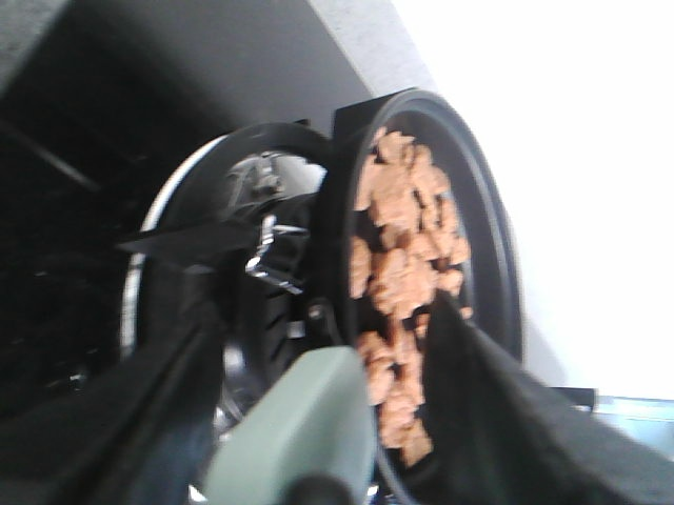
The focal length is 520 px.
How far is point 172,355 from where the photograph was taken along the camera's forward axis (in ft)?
0.295

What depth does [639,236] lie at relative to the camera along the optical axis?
59.7cm

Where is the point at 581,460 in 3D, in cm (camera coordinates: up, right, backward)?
(-2.9, 3.1, -6.6)

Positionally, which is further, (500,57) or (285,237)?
(500,57)

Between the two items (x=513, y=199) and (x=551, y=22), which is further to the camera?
(x=513, y=199)

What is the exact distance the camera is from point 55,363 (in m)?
0.162

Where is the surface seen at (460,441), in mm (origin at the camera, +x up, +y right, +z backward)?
(-39, 23, -96)

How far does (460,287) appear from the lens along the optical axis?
0.275m

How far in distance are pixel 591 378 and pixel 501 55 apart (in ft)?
2.224

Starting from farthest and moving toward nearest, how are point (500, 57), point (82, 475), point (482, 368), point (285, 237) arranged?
point (500, 57) > point (285, 237) > point (482, 368) > point (82, 475)

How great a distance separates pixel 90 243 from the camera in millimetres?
177

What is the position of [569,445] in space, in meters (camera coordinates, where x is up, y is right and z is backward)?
(-0.029, 0.031, -0.069)

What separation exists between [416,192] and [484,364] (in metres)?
0.146

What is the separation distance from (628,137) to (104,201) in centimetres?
45.5

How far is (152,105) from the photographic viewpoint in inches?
8.10

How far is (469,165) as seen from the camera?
10.34 inches

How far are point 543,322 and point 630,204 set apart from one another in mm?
196

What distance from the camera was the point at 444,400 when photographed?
0.104 m

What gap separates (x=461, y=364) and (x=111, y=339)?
0.129 metres

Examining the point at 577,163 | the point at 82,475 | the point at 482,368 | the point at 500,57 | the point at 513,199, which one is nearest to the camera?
the point at 82,475

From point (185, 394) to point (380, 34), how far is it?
35.2 centimetres

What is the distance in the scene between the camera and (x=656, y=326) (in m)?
0.780

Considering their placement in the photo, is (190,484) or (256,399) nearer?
(190,484)
